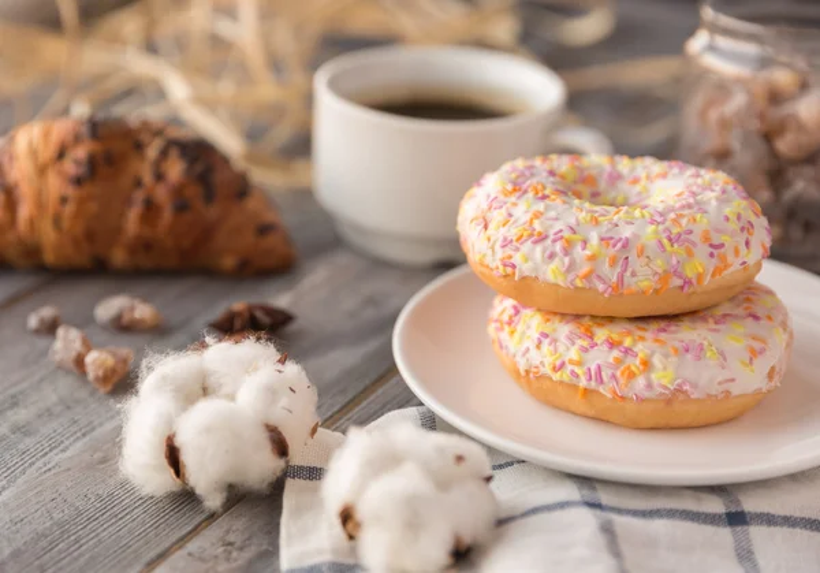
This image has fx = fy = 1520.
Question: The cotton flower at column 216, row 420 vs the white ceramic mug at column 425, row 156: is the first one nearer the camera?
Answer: yes

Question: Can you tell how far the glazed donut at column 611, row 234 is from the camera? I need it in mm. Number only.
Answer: 391

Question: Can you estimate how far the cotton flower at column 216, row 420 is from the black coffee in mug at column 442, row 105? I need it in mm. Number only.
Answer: 218

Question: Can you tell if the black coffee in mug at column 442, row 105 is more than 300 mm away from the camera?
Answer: yes

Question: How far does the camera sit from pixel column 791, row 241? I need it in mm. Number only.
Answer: 519

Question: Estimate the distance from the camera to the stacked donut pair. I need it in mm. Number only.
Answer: 389

